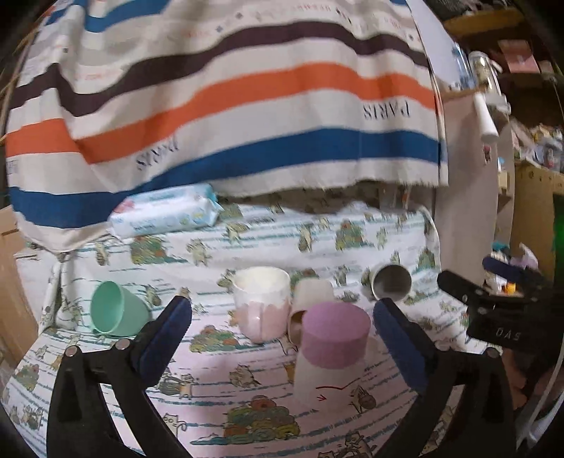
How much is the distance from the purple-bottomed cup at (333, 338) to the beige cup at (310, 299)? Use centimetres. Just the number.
13.5
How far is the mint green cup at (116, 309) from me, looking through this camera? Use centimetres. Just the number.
28.6
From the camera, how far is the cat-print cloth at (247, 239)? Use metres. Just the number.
0.373
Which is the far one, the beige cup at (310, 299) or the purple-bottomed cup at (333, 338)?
beige cup
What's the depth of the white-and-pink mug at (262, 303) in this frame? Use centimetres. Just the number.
26.8
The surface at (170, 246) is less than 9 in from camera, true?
no
